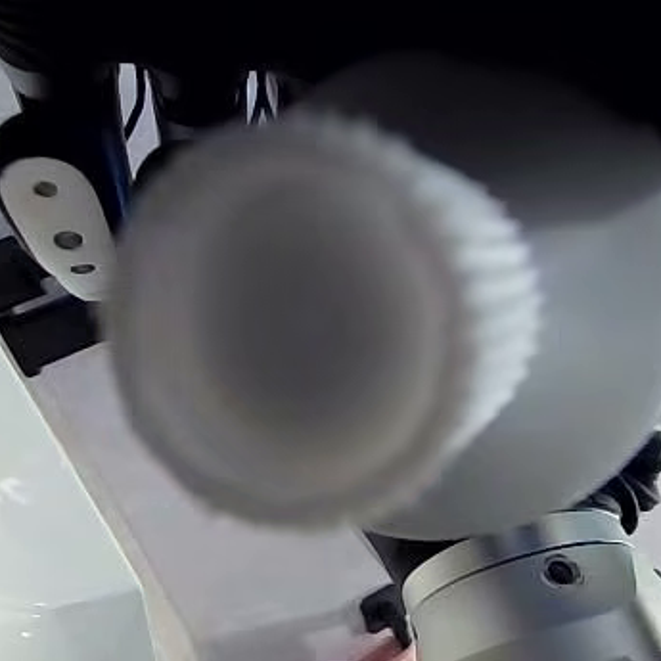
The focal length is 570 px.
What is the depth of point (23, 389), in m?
0.385
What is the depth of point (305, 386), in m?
0.068
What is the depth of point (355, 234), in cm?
6.2
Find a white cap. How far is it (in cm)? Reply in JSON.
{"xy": [322, 315], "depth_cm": 6.6}
